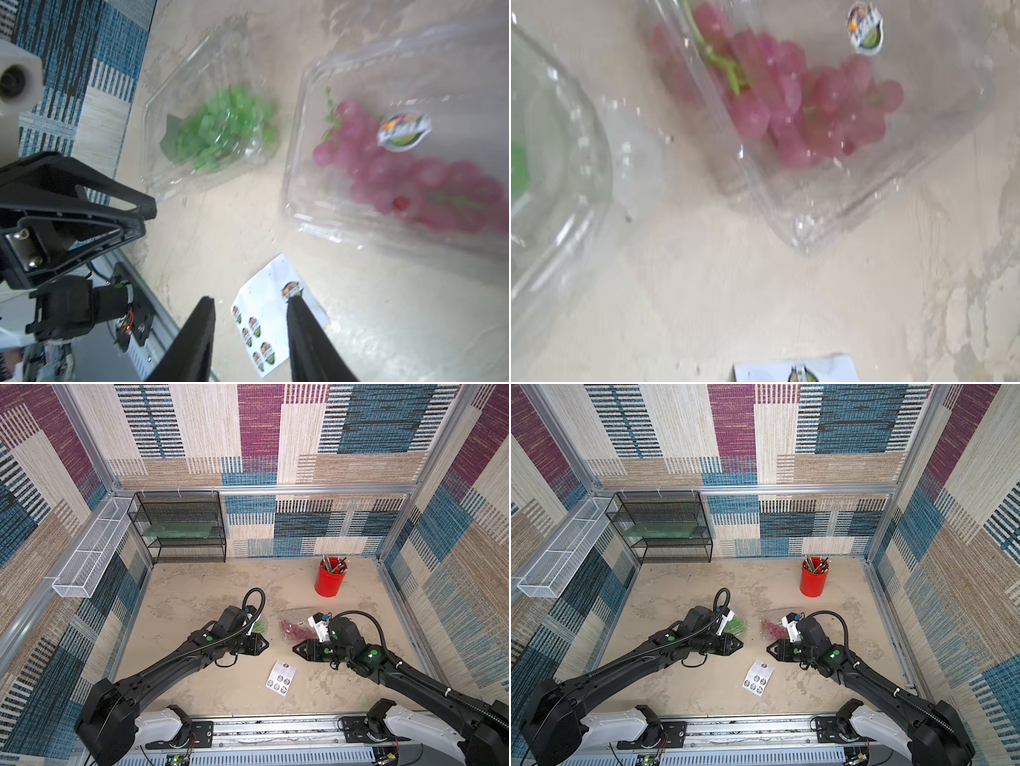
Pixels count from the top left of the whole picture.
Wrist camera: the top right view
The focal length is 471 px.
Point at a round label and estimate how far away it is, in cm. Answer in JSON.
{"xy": [864, 27], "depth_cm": 21.4}
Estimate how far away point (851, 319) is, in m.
0.276
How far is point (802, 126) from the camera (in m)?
0.228
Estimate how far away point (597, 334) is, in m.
0.199
